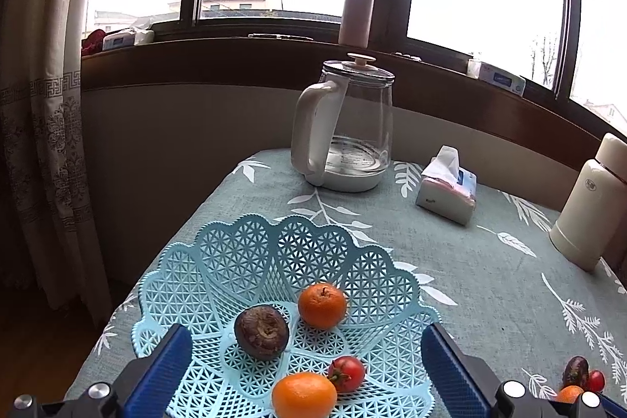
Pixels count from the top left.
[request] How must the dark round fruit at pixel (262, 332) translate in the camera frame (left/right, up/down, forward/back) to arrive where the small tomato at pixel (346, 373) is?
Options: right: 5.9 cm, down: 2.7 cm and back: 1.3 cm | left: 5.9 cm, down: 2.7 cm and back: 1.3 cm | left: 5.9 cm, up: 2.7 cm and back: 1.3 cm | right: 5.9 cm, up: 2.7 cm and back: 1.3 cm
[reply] right: 5.9 cm, down: 2.7 cm and back: 1.3 cm
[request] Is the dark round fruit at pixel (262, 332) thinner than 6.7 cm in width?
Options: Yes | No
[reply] Yes
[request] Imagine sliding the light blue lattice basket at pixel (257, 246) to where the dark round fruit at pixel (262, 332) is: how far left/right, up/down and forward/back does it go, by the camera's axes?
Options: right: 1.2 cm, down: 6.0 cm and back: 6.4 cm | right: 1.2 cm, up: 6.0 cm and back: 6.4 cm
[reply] right: 1.2 cm, down: 6.0 cm and back: 6.4 cm
